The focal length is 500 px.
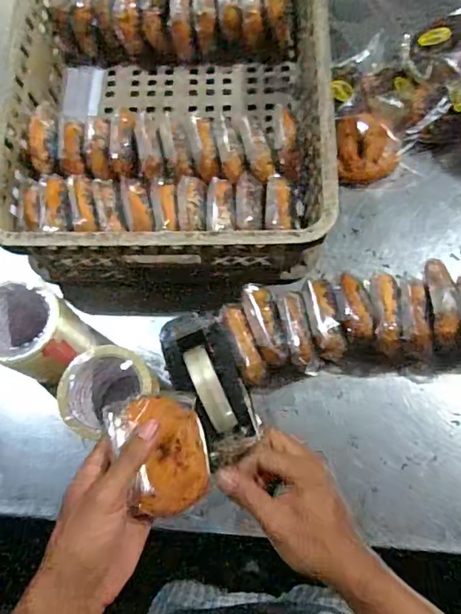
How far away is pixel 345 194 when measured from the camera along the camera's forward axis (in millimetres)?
725

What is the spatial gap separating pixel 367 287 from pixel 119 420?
1.139 ft

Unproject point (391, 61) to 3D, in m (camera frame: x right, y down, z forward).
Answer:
(0.249, -0.379, 0.766)

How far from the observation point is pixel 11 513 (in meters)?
0.63

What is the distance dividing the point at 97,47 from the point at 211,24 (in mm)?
183

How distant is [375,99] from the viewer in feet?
2.36

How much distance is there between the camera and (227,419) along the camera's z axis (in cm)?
53.7

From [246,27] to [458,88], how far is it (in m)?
0.32

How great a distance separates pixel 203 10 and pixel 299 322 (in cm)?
49.3

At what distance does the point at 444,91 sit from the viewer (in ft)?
2.24

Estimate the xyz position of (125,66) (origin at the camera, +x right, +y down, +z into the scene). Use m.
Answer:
(-0.169, -0.388, 0.800)

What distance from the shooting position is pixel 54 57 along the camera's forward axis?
785 millimetres

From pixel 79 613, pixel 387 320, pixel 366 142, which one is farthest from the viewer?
pixel 366 142

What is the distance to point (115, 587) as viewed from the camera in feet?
1.22

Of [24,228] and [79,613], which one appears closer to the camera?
[79,613]

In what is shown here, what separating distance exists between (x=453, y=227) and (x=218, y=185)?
0.34m

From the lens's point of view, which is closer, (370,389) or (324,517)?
(324,517)

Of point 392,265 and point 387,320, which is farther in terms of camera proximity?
point 392,265

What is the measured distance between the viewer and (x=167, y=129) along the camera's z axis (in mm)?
659

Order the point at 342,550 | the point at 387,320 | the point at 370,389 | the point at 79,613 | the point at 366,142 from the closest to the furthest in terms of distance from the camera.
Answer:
1. the point at 79,613
2. the point at 342,550
3. the point at 387,320
4. the point at 370,389
5. the point at 366,142

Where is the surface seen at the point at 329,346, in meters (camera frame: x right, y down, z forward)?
(0.115, 0.046, 0.586)

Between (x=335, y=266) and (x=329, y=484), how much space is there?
1.146ft

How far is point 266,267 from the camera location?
64.4cm
